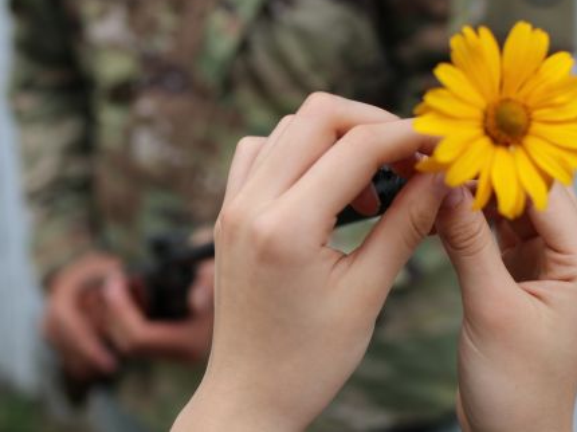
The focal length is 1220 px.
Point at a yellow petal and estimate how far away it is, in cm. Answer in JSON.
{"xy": [522, 55], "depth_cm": 43.4}
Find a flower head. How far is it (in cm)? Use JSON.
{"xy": [509, 118], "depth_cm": 43.1}
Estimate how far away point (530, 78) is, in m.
0.44
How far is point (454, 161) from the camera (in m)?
0.42
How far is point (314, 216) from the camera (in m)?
0.44
